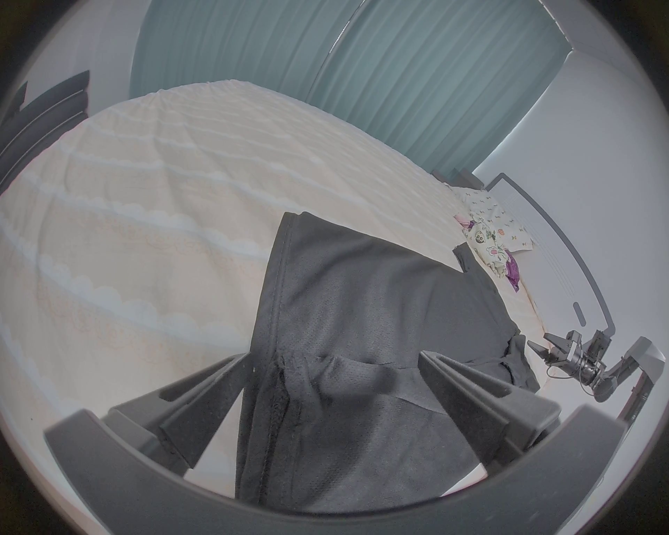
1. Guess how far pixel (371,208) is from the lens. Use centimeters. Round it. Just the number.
29
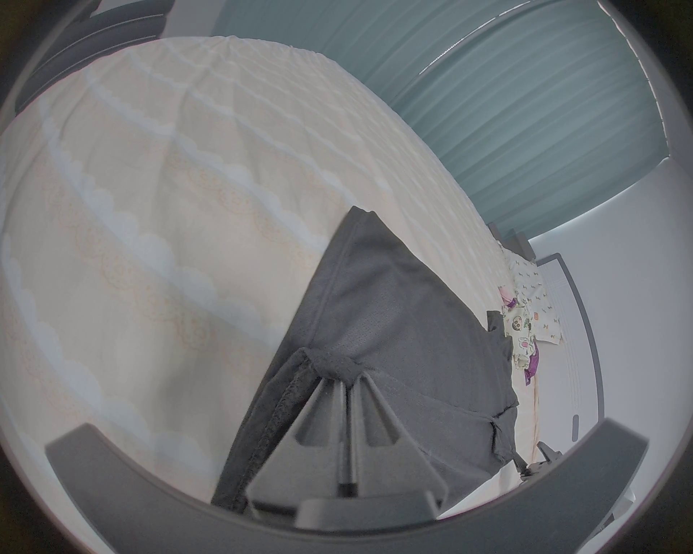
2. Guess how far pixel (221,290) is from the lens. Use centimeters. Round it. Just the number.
9
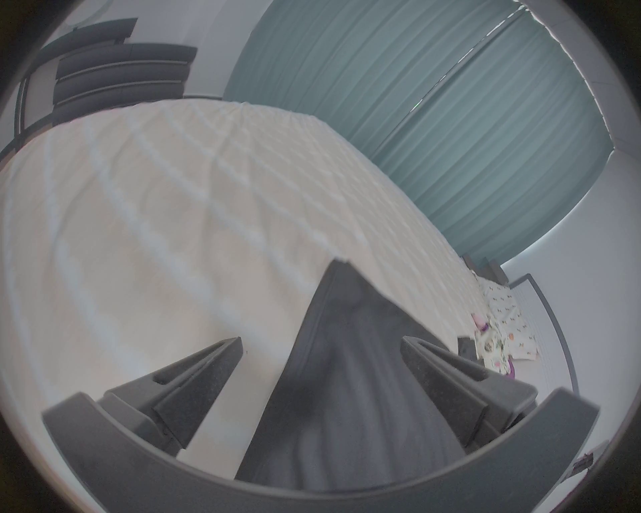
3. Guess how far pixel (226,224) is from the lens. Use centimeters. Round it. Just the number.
17
